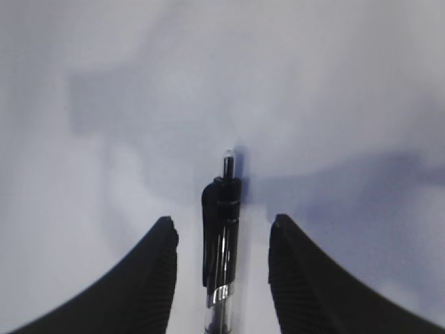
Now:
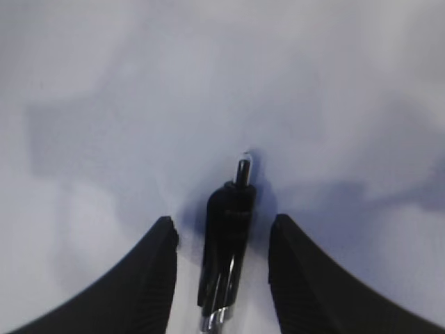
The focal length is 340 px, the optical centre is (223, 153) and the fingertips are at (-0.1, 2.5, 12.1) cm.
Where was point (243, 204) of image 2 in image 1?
[231, 194]
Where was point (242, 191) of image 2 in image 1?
[229, 184]
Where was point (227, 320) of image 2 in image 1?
[228, 296]
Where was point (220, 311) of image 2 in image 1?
[222, 288]
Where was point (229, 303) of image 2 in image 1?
[228, 281]
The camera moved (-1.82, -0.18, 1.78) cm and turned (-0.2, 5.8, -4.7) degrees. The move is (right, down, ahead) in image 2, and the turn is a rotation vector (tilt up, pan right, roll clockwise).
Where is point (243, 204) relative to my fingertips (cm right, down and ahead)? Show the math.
Match in image 1: (231, 194)
Lens distortion: small
Corrected for the turn = (231, 194) rotated by (0.2, -5.8, 4.7) degrees = (193, 192)
Parallax in x = 193 − 243 = -50 px
Pixels from centre = 193 − 223 = -30 px
Depth = (focal length × move right − pixels from centre × move ahead) ÷ parallax = (340 × (-1.82) − (-30) × 1.78) ÷ (-50) = (-618.8 − (-53.4)) ÷ (-50) = -565.4 ÷ (-50) = 11.3 cm
Right of the camera = (x − centre x) × depth ÷ focal length = (243 − 223) × 11.3 ÷ 340 = 0.7 cm
Down from the camera = (y − centre y) × depth ÷ focal length = (204 − 153) × 11.3 ÷ 340 = 1.7 cm
From the fingertips = (right, down, depth) − fingertips = (0.7, 1.7, 11.3) − (-0.1, 2.5, 12.1) = (0.8, -0.8, -0.8) cm
Is that point where the fingertips would close? maybe
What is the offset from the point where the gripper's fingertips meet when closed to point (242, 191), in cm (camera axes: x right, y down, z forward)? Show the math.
Match in image 1: (229, 184)
Lens distortion: small
Corrected for the turn = (229, 184) rotated by (0.2, -5.8, 4.7) degrees = (192, 182)
Parallax in x = 192 − 242 = -50 px
Pixels from centre = 192 − 223 = -31 px
Depth = (focal length × move right − pixels from centre × move ahead) ÷ parallax = (340 × (-1.82) − (-31) × 1.78) ÷ (-50) = (-618.8 − (-55.18)) ÷ (-50) = -563.62 ÷ (-50) = 11.3 cm
Right of the camera = (x − centre x) × depth ÷ focal length = (242 − 223) × 11.3 ÷ 340 = 0.6 cm
Down from the camera = (y − centre y) × depth ÷ focal length = (191 − 153) × 11.3 ÷ 340 = 1.3 cm
From the fingertips = (right, down, depth) − fingertips = (0.6, 1.3, 11.3) − (-0.1, 2.5, 12.1) = (0.7, -1.2, -0.8) cm
Is that point where the fingertips would close? maybe
